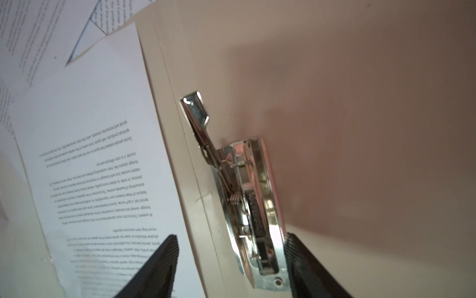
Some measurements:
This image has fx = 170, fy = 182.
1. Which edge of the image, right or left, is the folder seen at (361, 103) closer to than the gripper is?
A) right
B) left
A
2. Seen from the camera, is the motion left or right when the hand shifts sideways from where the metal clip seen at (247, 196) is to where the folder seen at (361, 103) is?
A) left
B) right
B
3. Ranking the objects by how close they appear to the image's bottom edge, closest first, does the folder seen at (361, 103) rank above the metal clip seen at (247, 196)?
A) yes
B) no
B
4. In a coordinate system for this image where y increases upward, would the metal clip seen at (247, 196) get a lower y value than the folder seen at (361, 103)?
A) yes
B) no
A
